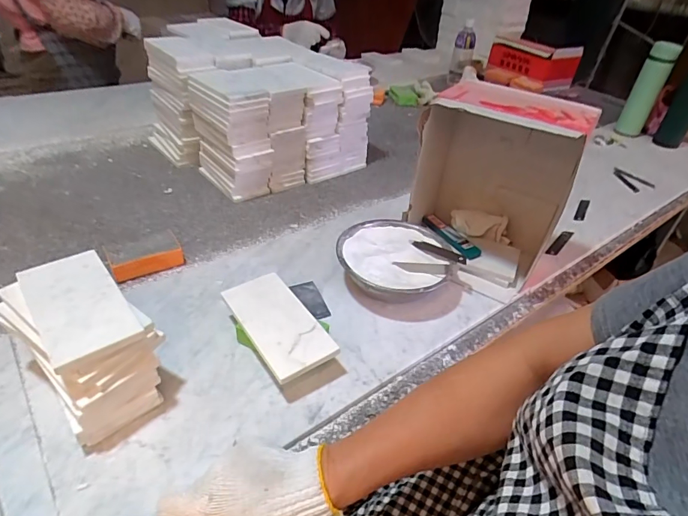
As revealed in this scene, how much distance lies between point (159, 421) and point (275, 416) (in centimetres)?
11.5

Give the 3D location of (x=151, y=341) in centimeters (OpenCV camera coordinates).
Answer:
(-19.0, 8.3, 42.8)

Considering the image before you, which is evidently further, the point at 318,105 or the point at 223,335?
the point at 318,105

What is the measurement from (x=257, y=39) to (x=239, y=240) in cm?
56.5

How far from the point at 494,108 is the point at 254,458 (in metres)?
0.47

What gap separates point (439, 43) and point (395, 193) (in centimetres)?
134.3

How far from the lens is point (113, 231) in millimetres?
687

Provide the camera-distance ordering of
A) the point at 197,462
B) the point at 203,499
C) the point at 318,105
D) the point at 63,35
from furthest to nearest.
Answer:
the point at 63,35 → the point at 318,105 → the point at 197,462 → the point at 203,499

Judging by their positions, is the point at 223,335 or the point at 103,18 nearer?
the point at 223,335

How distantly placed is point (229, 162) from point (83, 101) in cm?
61.3

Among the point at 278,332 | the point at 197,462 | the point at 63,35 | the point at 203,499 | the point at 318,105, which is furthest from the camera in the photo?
the point at 63,35

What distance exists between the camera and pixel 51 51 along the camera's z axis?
1338mm

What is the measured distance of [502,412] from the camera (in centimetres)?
34.6

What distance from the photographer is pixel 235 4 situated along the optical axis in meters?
1.69

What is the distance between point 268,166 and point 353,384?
18.40 inches

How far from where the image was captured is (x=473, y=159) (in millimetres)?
670

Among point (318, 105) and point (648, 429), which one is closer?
point (648, 429)

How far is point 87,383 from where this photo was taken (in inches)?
14.96

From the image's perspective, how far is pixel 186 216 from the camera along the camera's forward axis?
0.75 meters

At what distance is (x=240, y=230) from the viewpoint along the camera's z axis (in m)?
0.73

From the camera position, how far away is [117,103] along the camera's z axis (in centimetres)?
112.5

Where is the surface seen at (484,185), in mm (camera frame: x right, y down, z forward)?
(223, -114, 687)

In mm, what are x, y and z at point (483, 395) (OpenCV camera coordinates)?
(113, 111, 351)
